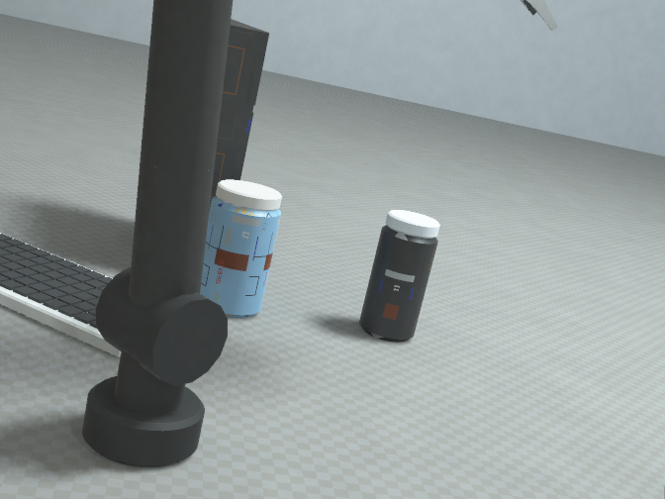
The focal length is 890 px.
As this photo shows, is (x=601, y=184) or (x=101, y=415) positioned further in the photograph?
(x=601, y=184)

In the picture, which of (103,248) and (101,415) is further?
(103,248)

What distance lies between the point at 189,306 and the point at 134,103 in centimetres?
178.8

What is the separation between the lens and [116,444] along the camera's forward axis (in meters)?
0.620

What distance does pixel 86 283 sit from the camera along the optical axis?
35.80 inches

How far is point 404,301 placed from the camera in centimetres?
97.3

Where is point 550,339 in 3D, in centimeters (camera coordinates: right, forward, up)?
(27.7, 113.1, -11.4)

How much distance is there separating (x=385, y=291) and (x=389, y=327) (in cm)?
4.0

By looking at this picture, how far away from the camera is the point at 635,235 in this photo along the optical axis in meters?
2.051

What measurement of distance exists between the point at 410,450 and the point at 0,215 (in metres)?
0.647

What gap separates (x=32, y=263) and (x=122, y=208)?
1.190ft

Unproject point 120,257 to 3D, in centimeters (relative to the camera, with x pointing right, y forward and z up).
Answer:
(-25.2, 106.6, -1.0)

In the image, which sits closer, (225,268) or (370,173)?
(225,268)

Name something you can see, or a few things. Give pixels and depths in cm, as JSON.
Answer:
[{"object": "keyboard", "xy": [3, 270], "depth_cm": 89.1}, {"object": "jar", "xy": [239, 246], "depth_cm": 92.6}]

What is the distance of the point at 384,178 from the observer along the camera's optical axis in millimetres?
2033

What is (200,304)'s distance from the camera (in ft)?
2.010

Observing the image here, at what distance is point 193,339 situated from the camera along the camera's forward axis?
61.9cm

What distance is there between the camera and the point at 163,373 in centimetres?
61.0
